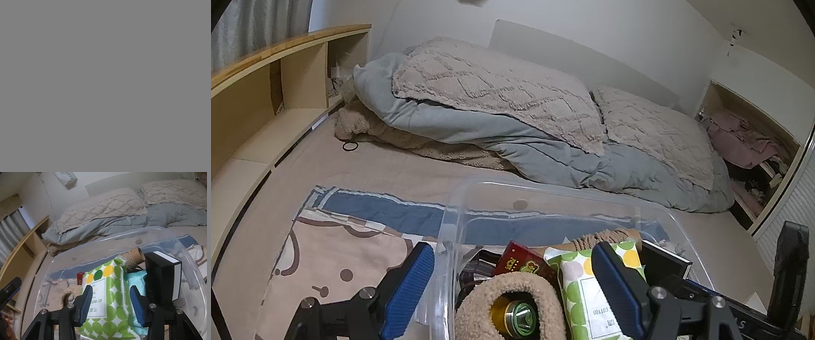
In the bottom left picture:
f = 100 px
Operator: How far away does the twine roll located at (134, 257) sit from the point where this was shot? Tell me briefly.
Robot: About 223 mm from the camera.
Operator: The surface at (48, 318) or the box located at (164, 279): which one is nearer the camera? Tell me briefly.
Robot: The surface at (48, 318) is nearer.
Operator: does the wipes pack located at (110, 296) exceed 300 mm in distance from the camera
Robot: no
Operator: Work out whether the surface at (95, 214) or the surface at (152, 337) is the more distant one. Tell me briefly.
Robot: It would be the surface at (95, 214).
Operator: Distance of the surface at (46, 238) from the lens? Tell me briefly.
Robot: It's 640 mm away.
